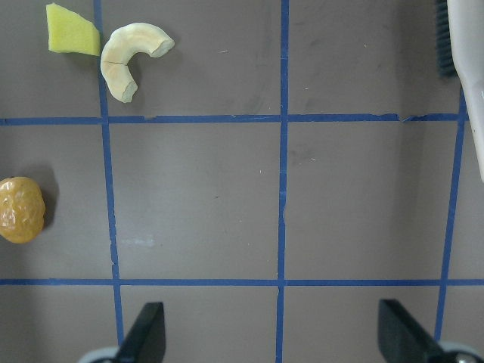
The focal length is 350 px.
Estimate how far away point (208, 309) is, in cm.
53.0
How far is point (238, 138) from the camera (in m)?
0.48
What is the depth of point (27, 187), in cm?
45.9
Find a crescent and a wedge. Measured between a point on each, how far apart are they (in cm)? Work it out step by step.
Crescent: pixel (129, 53), depth: about 44.7 cm
Wedge: pixel (72, 31), depth: about 43.8 cm
Gap across the image: about 7.4 cm
Depth gap = 44.7 - 43.8 = 0.9 cm
Straight-line distance = sqrt(gap across the image^2 + depth gap^2) = sqrt(7.4^2 + 0.9^2) = 7.5 cm
